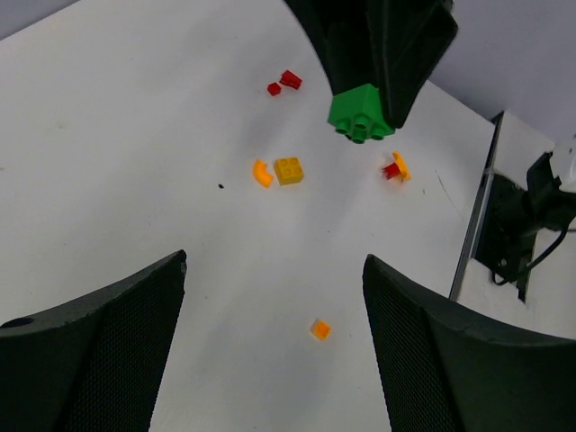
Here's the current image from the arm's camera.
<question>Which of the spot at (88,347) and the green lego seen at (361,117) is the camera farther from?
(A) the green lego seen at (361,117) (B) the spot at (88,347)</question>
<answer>A</answer>
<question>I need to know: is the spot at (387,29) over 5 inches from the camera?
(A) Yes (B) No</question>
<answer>A</answer>
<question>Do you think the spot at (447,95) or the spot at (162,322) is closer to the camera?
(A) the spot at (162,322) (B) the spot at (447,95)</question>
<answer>A</answer>
